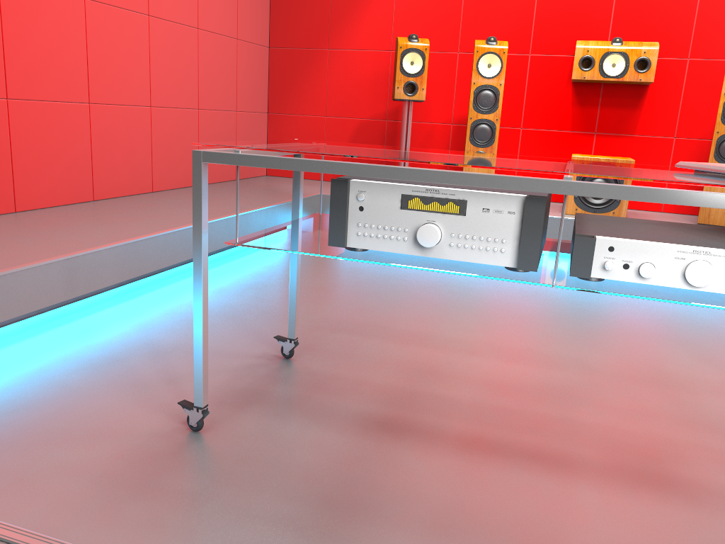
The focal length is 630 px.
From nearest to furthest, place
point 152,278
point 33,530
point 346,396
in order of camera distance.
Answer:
point 33,530
point 346,396
point 152,278

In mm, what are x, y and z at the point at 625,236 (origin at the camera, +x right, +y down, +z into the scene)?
(505, -69, 1206)

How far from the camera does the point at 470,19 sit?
14.5ft

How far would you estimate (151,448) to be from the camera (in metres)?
1.44

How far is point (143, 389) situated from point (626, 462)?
4.15ft

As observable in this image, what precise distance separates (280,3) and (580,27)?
222cm

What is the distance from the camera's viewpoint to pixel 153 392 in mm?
1719

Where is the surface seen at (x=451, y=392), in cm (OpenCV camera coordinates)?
(26, 35, 183)

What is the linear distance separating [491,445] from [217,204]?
237 cm

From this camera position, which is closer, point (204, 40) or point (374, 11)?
point (204, 40)

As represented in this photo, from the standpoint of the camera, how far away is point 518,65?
4.38 meters

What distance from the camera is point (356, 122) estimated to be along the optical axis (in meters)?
4.84

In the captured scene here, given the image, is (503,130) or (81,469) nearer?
(81,469)

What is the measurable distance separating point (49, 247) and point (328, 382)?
116 centimetres

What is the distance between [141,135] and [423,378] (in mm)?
2506

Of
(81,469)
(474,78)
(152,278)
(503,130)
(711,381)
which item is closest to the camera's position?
(81,469)

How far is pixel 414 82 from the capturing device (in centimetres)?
410

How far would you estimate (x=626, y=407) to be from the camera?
1803 millimetres

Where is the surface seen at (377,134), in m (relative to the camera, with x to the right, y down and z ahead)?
(0.11, -1.05, 4.81)

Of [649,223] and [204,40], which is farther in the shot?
[204,40]

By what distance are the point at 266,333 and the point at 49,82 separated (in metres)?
1.74

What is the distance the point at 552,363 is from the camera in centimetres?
211

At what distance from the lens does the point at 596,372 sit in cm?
205
